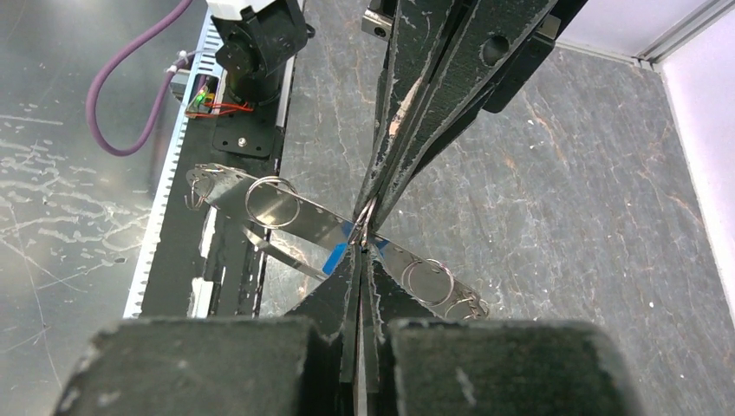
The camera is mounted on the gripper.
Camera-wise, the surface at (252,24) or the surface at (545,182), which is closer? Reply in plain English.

The surface at (252,24) is closer.

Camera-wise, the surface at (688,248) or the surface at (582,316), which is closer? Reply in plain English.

The surface at (582,316) is closer.

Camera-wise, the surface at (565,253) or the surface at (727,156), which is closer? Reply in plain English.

The surface at (565,253) is closer.

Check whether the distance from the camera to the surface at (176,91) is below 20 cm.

No

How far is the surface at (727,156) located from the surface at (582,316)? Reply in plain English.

That's roughly 42.1 cm.

